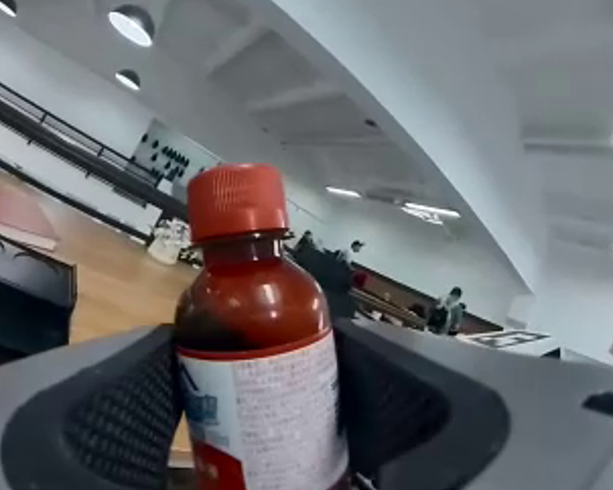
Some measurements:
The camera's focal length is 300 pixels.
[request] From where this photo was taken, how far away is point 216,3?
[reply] roughly 127.3 in
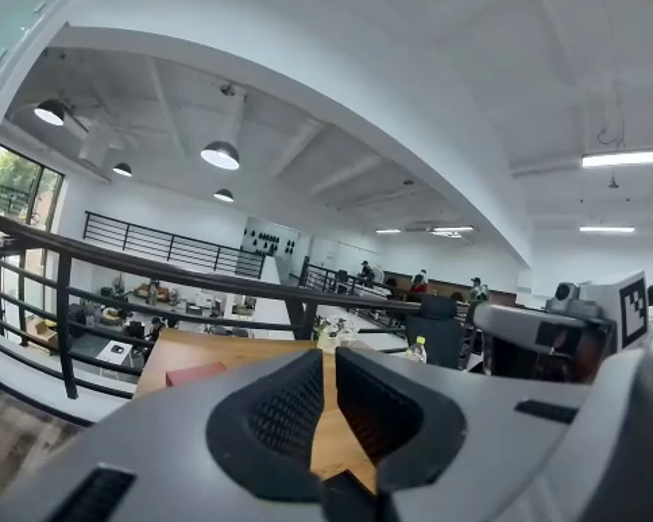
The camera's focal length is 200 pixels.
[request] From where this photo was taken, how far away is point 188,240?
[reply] roughly 215.6 in
